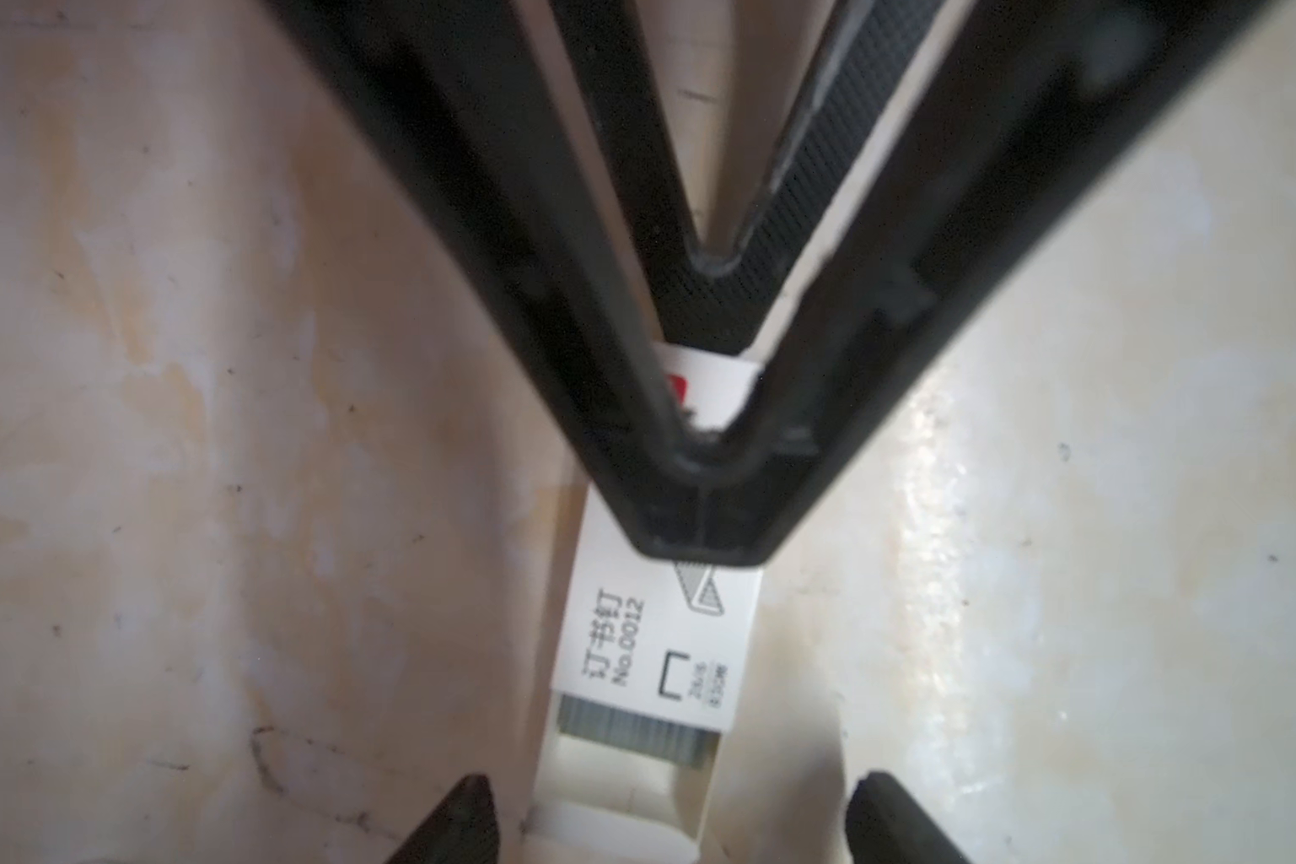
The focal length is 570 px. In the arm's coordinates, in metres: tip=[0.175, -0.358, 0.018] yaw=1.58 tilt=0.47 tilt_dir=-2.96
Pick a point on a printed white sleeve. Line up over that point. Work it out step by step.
Printed white sleeve: pixel (660, 632)
Spot straight below the gripper: (670, 814)
Gap right in the picture ~ -0.001 m
Gap up in the picture ~ 0.029 m
Picture right, in the arm's axes = (cos(yaw), sin(yaw)) = (cos(1.58), sin(1.58)) = (-0.009, 1.000)
Picture up, in the arm's axes = (-sin(yaw), cos(yaw)) = (-1.000, -0.009)
Move = gap right * picture right + gap up * picture up = -0.001 * (-0.009, 1.000) + 0.029 * (-1.000, -0.009) = (-0.029, -0.001) m
New position = tip + move = (0.175, -0.358) + (-0.029, -0.001) = (0.146, -0.359) m
Distance to move = sqrt((-0.029)**2 + (-0.001)**2) = 0.029 m
Already lined up (within 0.02 m)? 0.029 >= 0.02, so no
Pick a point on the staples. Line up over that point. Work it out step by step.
Staples: pixel (635, 729)
Spot straight below the gripper: (670, 814)
Gap right in the picture ~ -0.006 m
Gap up in the picture ~ 0.013 m
Picture right, in the arm's axes = (cos(yaw), sin(yaw)) = (cos(1.58), sin(1.58)) = (-0.009, 1.000)
Picture up, in the arm's axes = (-sin(yaw), cos(yaw)) = (-1.000, -0.009)
Move = gap right * picture right + gap up * picture up = -0.006 * (-0.009, 1.000) + 0.013 * (-1.000, -0.009) = (-0.013, -0.006) m
New position = tip + move = (0.175, -0.358) + (-0.013, -0.006) = (0.162, -0.364) m
Distance to move = sqrt((-0.013)**2 + (-0.006)**2) = 0.014 m
Already lined up (within 0.02 m)? 0.014 < 0.02, so yes
